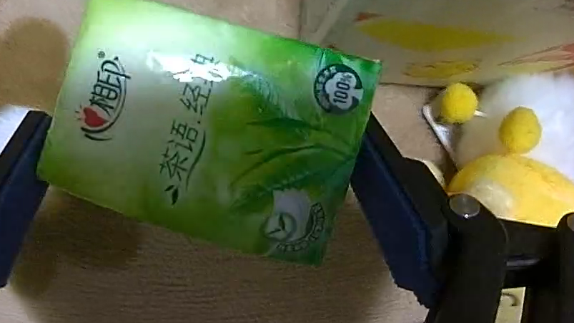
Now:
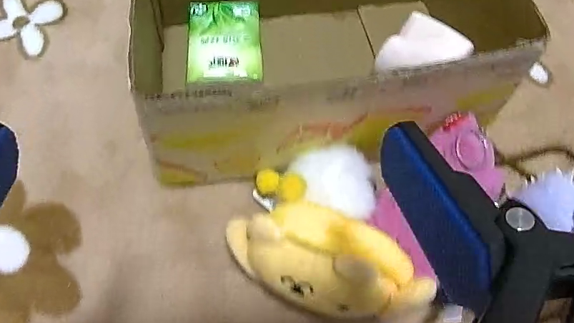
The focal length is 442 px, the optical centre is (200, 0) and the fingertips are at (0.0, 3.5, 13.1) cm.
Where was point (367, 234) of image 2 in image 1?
out of view
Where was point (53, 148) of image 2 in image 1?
out of view
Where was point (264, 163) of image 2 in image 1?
[470, 75]
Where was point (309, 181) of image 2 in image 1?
[542, 123]
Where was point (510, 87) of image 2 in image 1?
out of view
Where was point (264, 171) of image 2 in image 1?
[460, 86]
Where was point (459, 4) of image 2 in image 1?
out of view
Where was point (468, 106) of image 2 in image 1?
out of view
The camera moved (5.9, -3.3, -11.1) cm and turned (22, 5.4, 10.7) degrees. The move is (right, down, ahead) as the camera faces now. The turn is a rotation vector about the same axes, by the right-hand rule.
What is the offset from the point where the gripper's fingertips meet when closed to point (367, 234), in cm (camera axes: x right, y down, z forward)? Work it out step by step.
Same point in image 1: out of view, so can't triangulate
Depth by eye: about 16.9 cm
Right of the camera: about 7.5 cm
Down from the camera: about 10.6 cm
Offset = (right, down, depth) - fingertips = (7.5, 10.6, 16.9) - (0.0, 3.5, 13.1) = (7.5, 7.1, 3.8) cm
Would closing now pinch that exact spot? no
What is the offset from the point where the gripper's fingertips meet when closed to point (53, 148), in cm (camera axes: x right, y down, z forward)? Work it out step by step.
Same point in image 1: out of view, so can't triangulate
Depth by eye: about 29.0 cm
Right of the camera: about -10.5 cm
Down from the camera: about 10.6 cm
Offset = (right, down, depth) - fingertips = (-10.5, 10.6, 29.0) - (0.0, 3.5, 13.1) = (-10.5, 7.1, 15.9) cm
Would closing now pinch that exact spot? no
